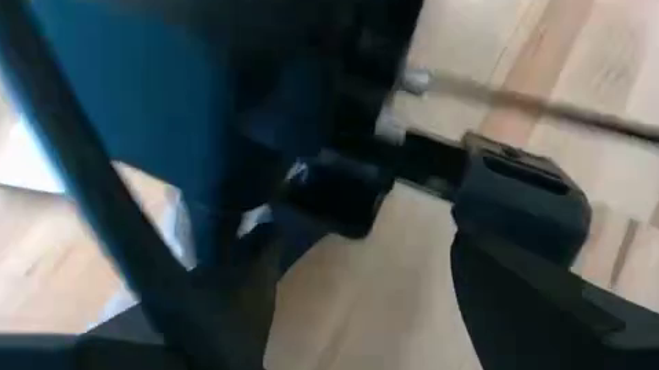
distance the spot at [578, 341] and the spot at [588, 242]
[inches] No need to be exact. Spell it out.

Nine inches

The spot at [215, 304] and the spot at [325, 329]: which of them is farther from the lens?

The spot at [325, 329]

Which is the closer of the two, the spot at [578, 341] or the spot at [588, 242]?

The spot at [578, 341]

